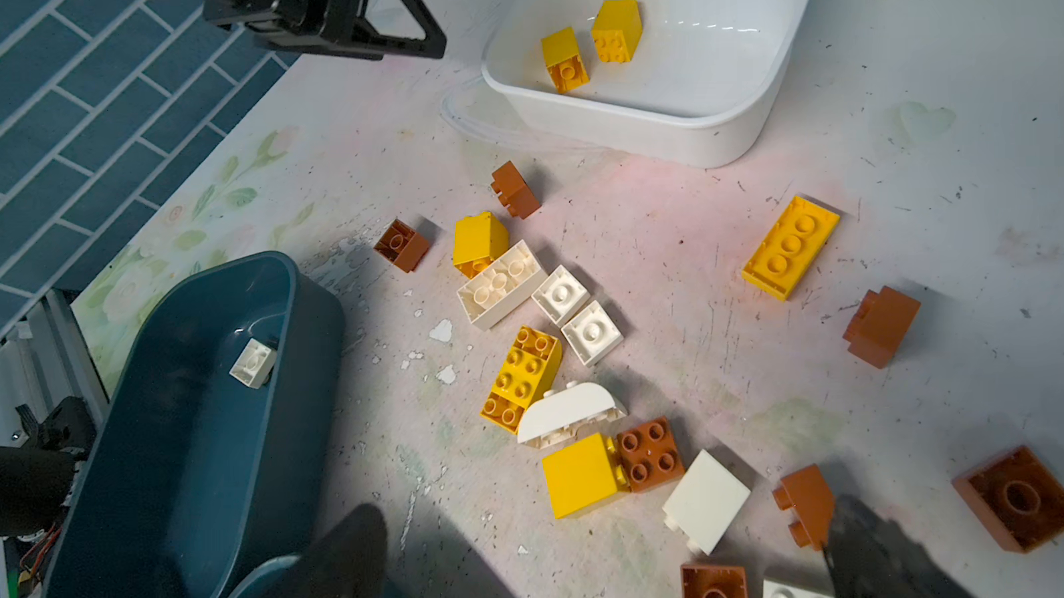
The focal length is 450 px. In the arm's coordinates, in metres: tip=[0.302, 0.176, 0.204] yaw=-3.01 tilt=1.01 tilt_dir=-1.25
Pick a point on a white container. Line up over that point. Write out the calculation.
White container: pixel (683, 119)
Where the gripper would land: (688, 530)
Gap right in the image ≈ 0.027 m
Gap up in the image ≈ 0.218 m
Image right, in the arm's axes = (cos(yaw), sin(yaw)) = (cos(-3.01), sin(-3.01)) = (-0.991, -0.131)
Image up, in the arm's axes = (-sin(yaw), cos(yaw)) = (0.131, -0.991)
Move = gap right * image right + gap up * image up = 0.027 * (-0.991, -0.131) + 0.218 * (0.131, -0.991) = (0.002, -0.220) m
Target = tip + move = (0.302, 0.176) + (0.002, -0.220) = (0.304, -0.044) m
Length of the move = sqrt(0.002^2 + (-0.220)^2) = 0.220 m
Lined up before the move (within 0.02 m)? 0.220 >= 0.02, so no
